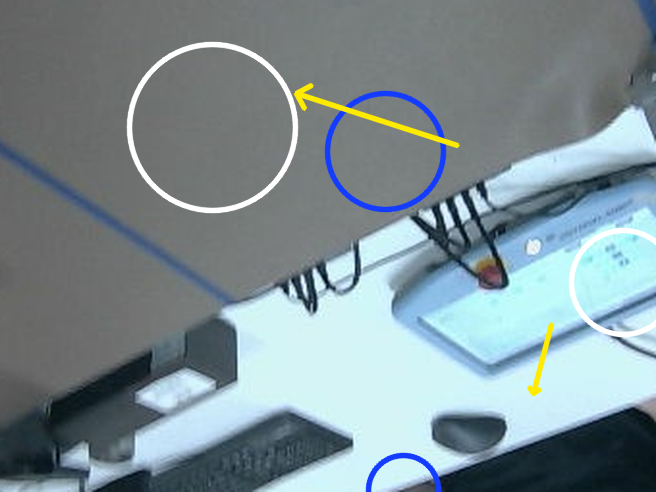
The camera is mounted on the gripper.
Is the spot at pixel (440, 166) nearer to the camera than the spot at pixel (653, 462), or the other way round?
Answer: the spot at pixel (440, 166)
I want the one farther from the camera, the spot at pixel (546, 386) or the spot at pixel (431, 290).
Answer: the spot at pixel (546, 386)
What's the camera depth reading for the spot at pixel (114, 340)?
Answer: 0.789 m
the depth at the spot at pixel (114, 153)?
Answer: 0.610 m
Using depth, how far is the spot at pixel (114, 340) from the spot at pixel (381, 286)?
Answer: 0.294 m
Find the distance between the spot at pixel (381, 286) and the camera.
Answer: 0.946 m
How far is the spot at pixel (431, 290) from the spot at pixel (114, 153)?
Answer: 0.401 m
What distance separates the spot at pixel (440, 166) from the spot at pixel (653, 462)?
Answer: 1.016 m
